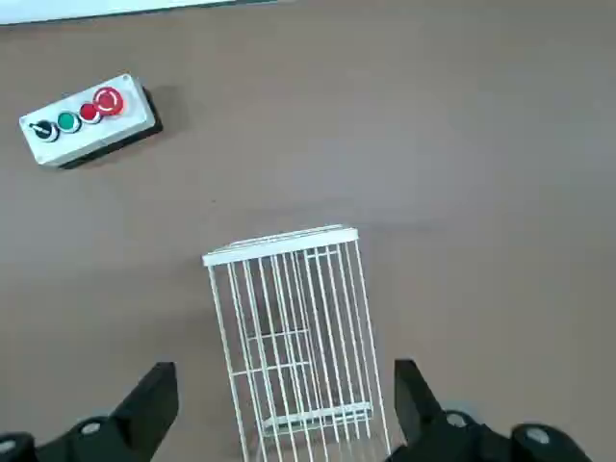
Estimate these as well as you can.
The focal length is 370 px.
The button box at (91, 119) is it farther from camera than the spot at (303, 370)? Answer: no
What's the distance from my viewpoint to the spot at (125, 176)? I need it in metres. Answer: around 0.587 metres
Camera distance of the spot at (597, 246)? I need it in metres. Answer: around 0.603 metres
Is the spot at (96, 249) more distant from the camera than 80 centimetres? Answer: no
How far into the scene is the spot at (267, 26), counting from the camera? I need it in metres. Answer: around 0.580 metres
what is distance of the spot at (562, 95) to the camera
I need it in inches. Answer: around 23.3 inches
